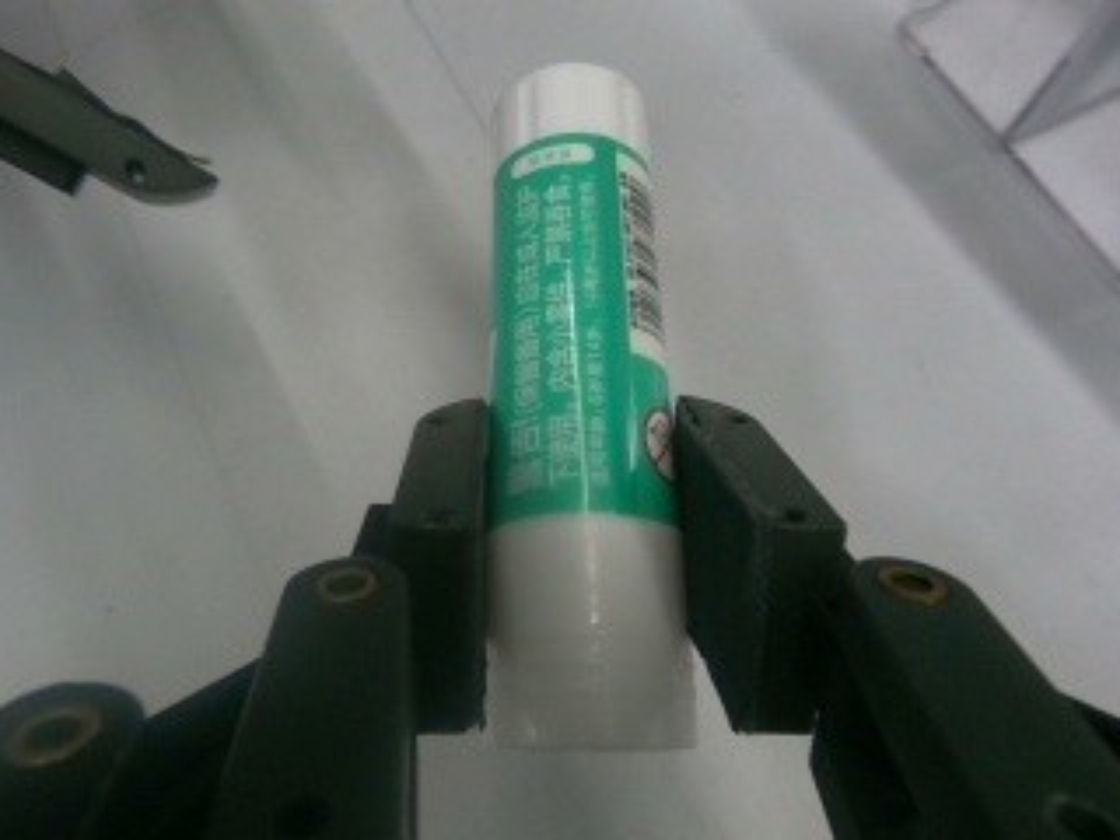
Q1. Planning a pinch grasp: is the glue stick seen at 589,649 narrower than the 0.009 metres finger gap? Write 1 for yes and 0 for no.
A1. 0

